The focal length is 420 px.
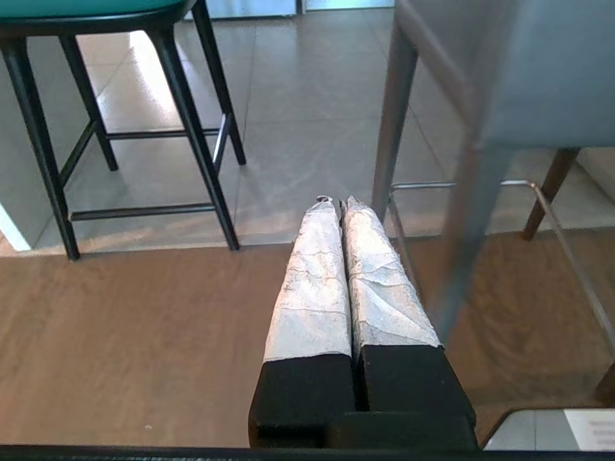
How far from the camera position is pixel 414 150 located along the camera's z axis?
1.336 metres

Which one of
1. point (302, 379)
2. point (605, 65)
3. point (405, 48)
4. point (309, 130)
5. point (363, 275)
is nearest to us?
point (302, 379)

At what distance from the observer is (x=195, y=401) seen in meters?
0.765

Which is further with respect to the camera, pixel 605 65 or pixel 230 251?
pixel 230 251

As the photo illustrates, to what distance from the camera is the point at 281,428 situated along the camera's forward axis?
67 mm

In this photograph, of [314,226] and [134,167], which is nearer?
[314,226]

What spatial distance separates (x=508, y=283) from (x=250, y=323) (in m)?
0.586

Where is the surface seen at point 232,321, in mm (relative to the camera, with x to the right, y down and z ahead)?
(-162, 196, 888)

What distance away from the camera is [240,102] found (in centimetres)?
159.5

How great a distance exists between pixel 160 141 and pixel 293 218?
1.947ft

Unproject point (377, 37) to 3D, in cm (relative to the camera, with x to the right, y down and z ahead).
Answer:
(33.8, -94.1, 203.1)

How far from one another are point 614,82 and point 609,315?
72.7 centimetres

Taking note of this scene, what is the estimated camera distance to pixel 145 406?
0.758 meters

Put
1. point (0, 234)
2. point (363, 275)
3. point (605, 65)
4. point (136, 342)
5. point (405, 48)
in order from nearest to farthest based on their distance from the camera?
point (363, 275)
point (605, 65)
point (405, 48)
point (136, 342)
point (0, 234)

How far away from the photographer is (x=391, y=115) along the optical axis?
77.6 centimetres

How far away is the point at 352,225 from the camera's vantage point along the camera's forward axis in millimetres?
115

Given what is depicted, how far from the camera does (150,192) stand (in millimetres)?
1198

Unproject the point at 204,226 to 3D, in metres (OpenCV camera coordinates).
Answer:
(-0.274, -0.011, 1.097)

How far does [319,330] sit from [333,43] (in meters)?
2.110

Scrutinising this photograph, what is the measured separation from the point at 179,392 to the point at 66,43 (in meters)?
0.844

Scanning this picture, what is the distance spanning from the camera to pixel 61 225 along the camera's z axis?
94.4 cm

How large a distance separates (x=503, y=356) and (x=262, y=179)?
0.783 m
